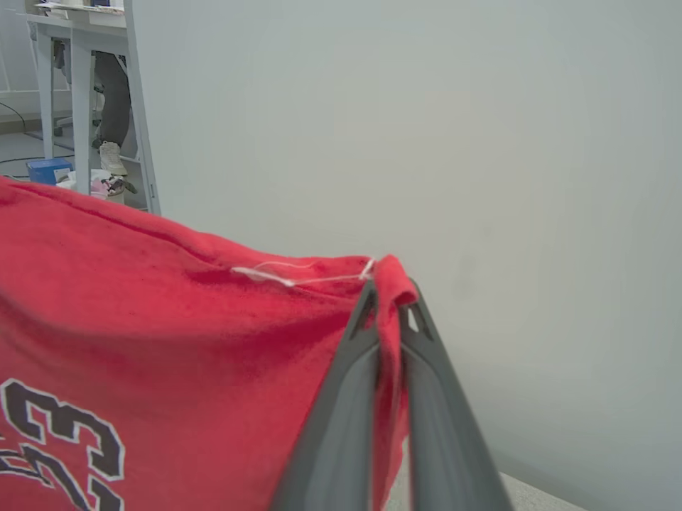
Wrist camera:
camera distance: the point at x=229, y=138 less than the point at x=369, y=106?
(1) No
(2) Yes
1
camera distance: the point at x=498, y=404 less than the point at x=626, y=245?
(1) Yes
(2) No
2
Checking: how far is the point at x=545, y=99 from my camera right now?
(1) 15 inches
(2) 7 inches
1
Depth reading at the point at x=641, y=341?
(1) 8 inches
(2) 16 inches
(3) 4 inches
2
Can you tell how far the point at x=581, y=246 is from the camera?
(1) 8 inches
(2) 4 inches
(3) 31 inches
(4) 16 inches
4
